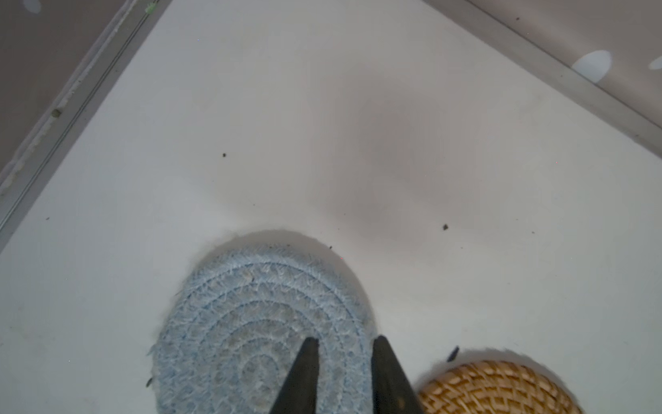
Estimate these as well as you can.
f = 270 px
Point 222,154 has a depth from the camera of 139 millimeters.
Measured from the camera, point 118,410 is 135 millimeters away.
In this image, the depth of point 65,23 is roughly 167 millimeters.
The actual distance between point 243,322 and point 222,154 is close to 78 millimeters.
